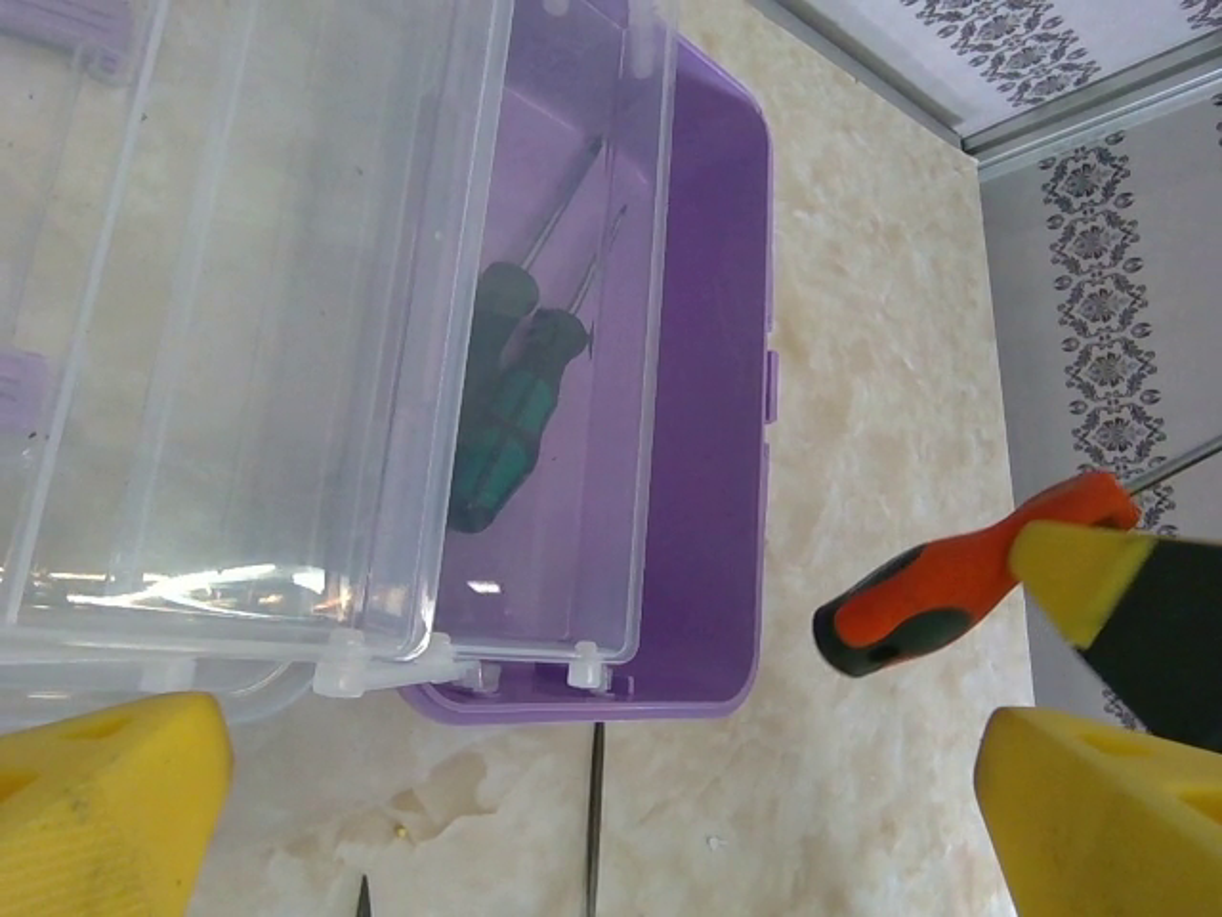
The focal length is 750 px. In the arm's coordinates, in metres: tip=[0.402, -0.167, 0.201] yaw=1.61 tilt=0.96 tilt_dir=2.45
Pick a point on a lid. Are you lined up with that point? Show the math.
Lid: pixel (287, 325)
Going straight down, the gripper lands at: (186, 666)
Offset right in the picture ≈ 0.018 m
Offset up in the picture ≈ 0.112 m
Picture right, in the arm's axes = (cos(yaw), sin(yaw)) = (cos(1.61), sin(1.61)) = (-0.039, 0.999)
Picture up, in the arm's axes = (-sin(yaw), cos(yaw)) = (-0.999, -0.039)
Move = offset right × picture right + offset up × picture up = 0.018 × (-0.039, 0.999) + 0.112 × (-0.999, -0.039) = (-0.113, 0.014) m
Target = tip + move = (0.402, -0.167) + (-0.113, 0.014) = (0.289, -0.153) m
Distance to move = √((-0.113)² + 0.014²) = 0.114 m
Lined up (within 0.02 m)? 0.114 ≥ 0.02, so no
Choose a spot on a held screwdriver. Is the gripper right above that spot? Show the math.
Held screwdriver: pixel (953, 583)
Going straight down, the gripper lands at: (186, 666)
Offset right in the picture ≈ 0.166 m
Offset up in the picture ≈ 0.026 m
Picture right, in the arm's axes = (cos(yaw), sin(yaw)) = (cos(1.61), sin(1.61)) = (-0.039, 0.999)
Picture up, in the arm's axes = (-sin(yaw), cos(yaw)) = (-0.999, -0.039)
Move = offset right × picture right + offset up × picture up = 0.166 × (-0.039, 0.999) + 0.026 × (-0.999, -0.039) = (-0.032, 0.165) m
Target = tip + move = (0.402, -0.167) + (-0.032, 0.165) = (0.370, -0.002) m
Distance to move = √((-0.032)² + 0.165²) = 0.168 m
Lined up (within 0.02 m)? 0.168 ≥ 0.02, so no
